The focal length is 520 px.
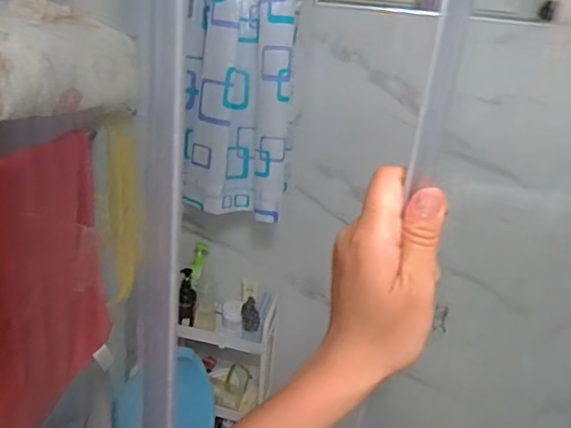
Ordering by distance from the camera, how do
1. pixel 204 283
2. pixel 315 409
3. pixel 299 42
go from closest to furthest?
pixel 315 409 → pixel 299 42 → pixel 204 283

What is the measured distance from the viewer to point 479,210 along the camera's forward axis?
5.053 feet

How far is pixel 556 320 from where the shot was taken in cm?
156.8

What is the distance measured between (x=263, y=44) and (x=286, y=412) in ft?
3.565

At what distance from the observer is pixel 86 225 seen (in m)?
0.899

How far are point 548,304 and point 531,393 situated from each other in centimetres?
28.3

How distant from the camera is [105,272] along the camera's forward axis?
97.0cm

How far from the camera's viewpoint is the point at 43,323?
2.672ft

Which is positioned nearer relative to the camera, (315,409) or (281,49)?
(315,409)

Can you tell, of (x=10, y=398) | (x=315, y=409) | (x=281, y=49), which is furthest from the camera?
(x=281, y=49)

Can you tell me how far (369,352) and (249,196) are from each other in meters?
1.152

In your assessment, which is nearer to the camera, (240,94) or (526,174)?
(240,94)

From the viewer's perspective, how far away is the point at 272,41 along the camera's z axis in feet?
4.083

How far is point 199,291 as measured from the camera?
160.9 cm

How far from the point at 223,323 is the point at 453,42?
1.050m

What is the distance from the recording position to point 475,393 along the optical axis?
1609mm

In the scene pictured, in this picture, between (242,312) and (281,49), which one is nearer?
(281,49)

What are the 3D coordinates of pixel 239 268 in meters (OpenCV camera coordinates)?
(-0.147, 0.169, 1.635)

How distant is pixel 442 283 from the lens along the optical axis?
1.600m

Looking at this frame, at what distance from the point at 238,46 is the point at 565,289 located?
1157 mm

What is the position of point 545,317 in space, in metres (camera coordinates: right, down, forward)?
(0.764, 0.302, 1.569)

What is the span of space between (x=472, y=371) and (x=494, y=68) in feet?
2.918

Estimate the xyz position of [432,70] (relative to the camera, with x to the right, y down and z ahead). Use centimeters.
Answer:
(39.2, -38.3, 139.6)
